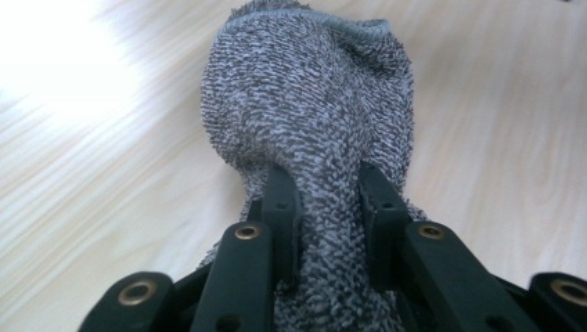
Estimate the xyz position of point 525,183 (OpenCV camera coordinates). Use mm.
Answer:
(145, 11, 186)

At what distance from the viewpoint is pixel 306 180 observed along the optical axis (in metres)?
0.075

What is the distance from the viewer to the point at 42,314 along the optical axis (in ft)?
0.424

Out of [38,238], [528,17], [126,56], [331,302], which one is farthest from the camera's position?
[528,17]

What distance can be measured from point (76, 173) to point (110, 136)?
2.8cm

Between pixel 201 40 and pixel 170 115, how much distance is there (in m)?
0.075

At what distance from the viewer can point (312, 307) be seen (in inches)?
2.54

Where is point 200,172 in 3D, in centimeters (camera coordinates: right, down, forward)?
(-5.3, 0.3, 17.1)

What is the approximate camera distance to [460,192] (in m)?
0.179

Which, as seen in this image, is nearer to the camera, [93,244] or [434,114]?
[93,244]

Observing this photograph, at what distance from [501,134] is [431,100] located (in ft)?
0.172

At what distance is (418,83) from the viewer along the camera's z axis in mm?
224

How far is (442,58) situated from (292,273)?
0.241m

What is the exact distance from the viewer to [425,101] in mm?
215

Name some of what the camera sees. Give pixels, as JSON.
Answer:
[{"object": "grey sock", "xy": [312, 116]}]

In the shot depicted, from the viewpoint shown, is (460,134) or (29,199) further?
(460,134)

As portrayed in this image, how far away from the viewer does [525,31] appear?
273 millimetres

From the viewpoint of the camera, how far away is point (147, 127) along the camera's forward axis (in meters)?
0.183
